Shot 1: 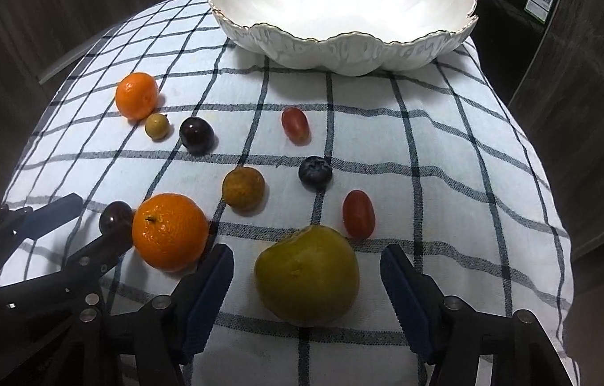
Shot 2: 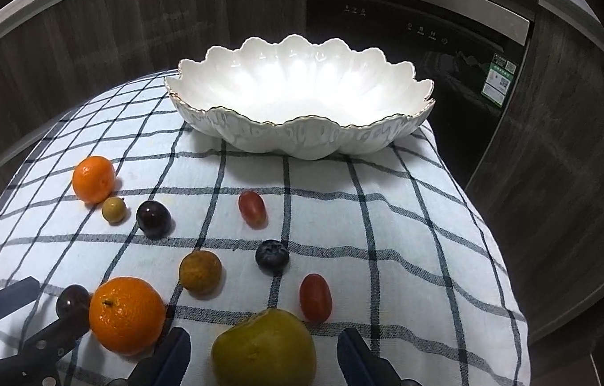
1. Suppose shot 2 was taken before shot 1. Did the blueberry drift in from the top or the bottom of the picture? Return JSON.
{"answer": "the bottom"}
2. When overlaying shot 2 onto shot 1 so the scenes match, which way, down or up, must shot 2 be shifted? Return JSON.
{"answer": "up"}
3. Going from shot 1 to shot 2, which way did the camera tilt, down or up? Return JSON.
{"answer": "up"}
